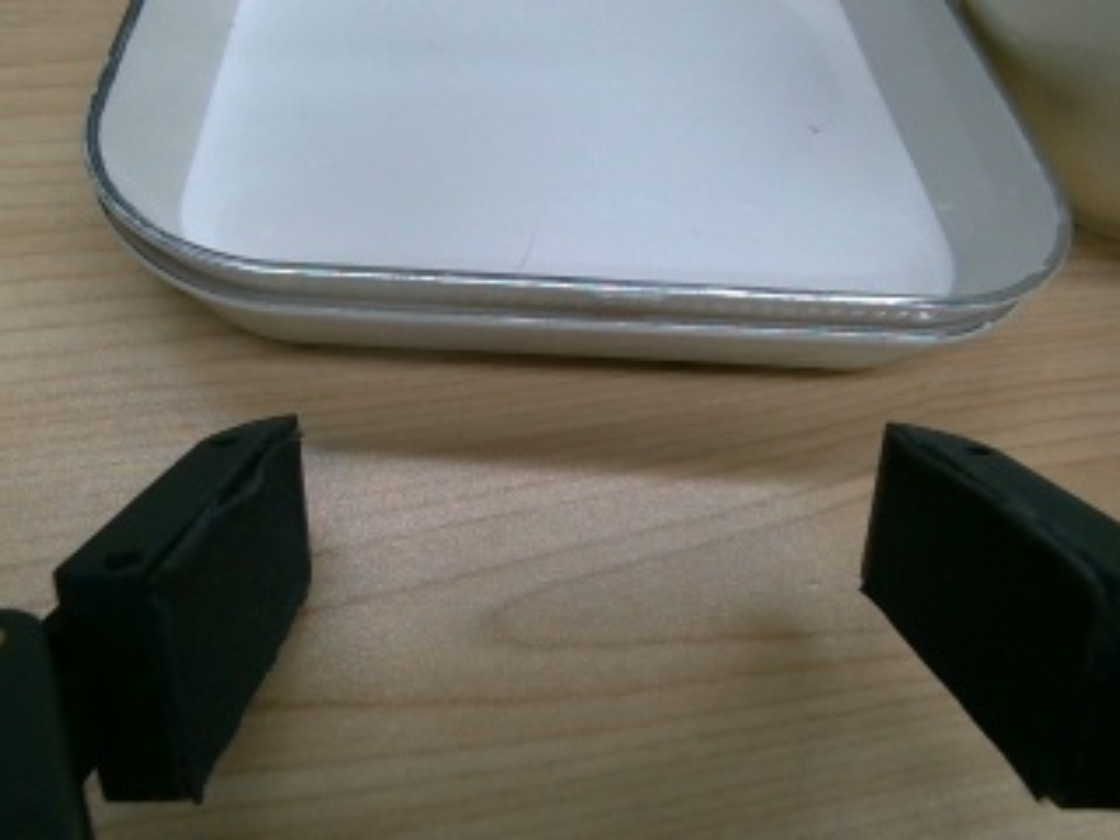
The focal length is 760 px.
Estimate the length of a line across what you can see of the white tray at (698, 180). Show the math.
Actual span ~ 14.8 cm
Edges: (99, 183), (1051, 183)
Apparent span = 1051 - 99 = 952 px
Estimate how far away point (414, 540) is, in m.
0.108
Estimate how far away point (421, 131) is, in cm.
14.2
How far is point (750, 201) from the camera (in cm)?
14.3
